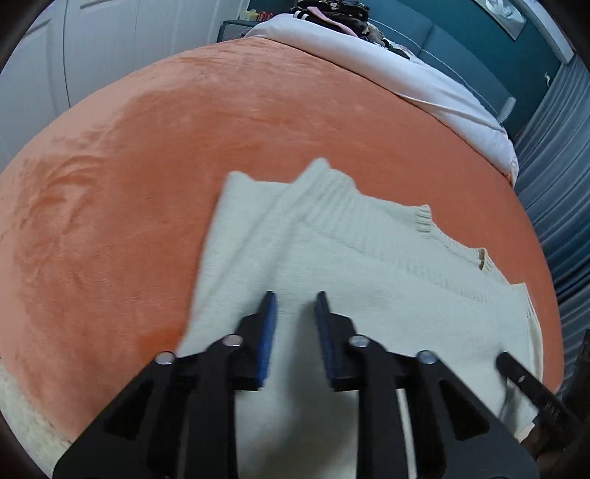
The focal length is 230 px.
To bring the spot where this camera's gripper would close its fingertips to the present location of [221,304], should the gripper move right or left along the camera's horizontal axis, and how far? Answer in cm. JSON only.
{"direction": "left", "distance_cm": 4.0}

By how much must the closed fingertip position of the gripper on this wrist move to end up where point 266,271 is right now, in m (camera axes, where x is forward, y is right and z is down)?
(0.007, -0.016, -0.016)

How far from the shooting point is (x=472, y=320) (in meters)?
0.17

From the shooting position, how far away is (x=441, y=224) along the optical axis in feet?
0.92

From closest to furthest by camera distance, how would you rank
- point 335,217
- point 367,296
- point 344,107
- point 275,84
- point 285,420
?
point 285,420, point 367,296, point 335,217, point 275,84, point 344,107

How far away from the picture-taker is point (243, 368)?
2.67 inches

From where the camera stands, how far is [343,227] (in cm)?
17.8

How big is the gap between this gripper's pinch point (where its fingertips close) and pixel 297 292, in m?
0.007

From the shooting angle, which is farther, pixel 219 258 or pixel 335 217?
pixel 335 217

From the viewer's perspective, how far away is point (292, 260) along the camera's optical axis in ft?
0.48

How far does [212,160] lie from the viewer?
18.9cm

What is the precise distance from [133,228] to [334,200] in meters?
0.16

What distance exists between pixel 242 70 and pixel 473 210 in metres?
0.55

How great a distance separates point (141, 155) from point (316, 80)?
440 mm

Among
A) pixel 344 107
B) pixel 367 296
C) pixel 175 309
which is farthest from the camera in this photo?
pixel 344 107

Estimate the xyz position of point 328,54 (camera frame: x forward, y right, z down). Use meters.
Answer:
(0.626, 0.125, -0.686)

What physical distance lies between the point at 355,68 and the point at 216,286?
896 millimetres

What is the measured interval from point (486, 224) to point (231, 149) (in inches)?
20.84

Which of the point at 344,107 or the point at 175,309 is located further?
the point at 344,107

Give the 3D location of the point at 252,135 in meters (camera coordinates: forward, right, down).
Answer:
(0.229, -0.046, -0.115)

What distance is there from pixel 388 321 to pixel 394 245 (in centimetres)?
7.2

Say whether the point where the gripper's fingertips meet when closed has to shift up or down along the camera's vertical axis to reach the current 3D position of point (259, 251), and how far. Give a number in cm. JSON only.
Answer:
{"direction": "up", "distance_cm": 2.8}

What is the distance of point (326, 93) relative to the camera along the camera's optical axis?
1.299 ft

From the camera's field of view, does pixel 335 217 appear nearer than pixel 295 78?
Yes

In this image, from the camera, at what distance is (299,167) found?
22.6 centimetres

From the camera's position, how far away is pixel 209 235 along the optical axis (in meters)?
0.15

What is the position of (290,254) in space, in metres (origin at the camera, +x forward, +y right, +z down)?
(0.150, -0.002, 0.009)
